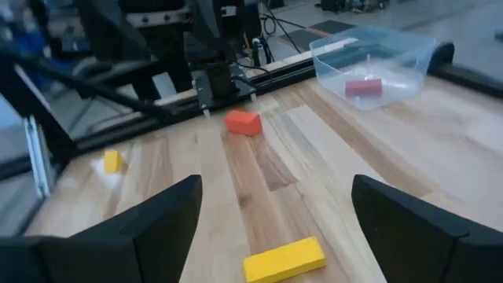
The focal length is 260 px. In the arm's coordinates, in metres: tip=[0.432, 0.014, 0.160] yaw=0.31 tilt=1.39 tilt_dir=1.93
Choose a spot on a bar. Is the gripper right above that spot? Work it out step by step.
Bar: at (285, 259)
Going straight down, the gripper lands: below the image
Offset right in the image ≈ -0.022 m
Offset up in the image ≈ 0.063 m
Image right, in the arm's axes = (cos(yaw), sin(yaw)) = (cos(0.31), sin(0.31)) = (0.952, 0.305)
Image up, in the arm's axes = (-sin(yaw), cos(yaw)) = (-0.305, 0.952)
Move = offset right × image right + offset up × image up = -0.022 × (0.952, 0.305) + 0.063 × (-0.305, 0.952) = (-0.040, 0.053) m
Goal = tip + move = (0.432, 0.014) + (-0.040, 0.053) = (0.392, 0.067) m
Distance to move = √((-0.040)² + 0.053²) = 0.066 m
Lined up (within 0.02 m)? 0.066 ≥ 0.02, so no
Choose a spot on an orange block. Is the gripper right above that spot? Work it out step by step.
Orange block: at (244, 122)
Going straight down, the gripper lands: below the image
Offset right in the image ≈ -0.062 m
Offset up in the image ≈ 0.310 m
Image right, in the arm's axes = (cos(yaw), sin(yaw)) = (cos(0.31), sin(0.31)) = (0.952, 0.305)
Image up, in the arm's axes = (-sin(yaw), cos(yaw)) = (-0.305, 0.952)
Move = offset right × image right + offset up × image up = -0.062 × (0.952, 0.305) + 0.310 × (-0.305, 0.952) = (-0.154, 0.276) m
Goal = tip + move = (0.432, 0.014) + (-0.154, 0.276) = (0.278, 0.290) m
Distance to move = √((-0.154)² + 0.276²) = 0.316 m
Lined up (within 0.02 m)? 0.316 ≥ 0.02, so no
